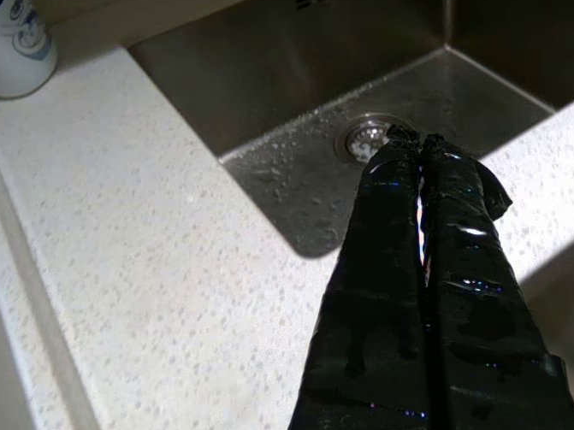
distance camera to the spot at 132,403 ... 35 cm.
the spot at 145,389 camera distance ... 35 cm.
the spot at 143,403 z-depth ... 34 cm.
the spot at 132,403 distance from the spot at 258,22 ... 51 cm.
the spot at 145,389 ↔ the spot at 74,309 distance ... 9 cm.
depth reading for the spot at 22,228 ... 47 cm.
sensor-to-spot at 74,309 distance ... 40 cm.
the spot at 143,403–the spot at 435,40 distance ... 73 cm.
